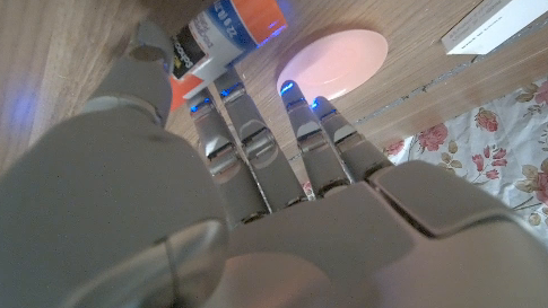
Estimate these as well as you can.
depth to point 18,120 = 19cm
point 120,7 or point 452,49 in front = point 120,7
farther from camera (point 8,11 vs point 259,102) = point 259,102
point 120,7 → point 376,112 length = 33cm
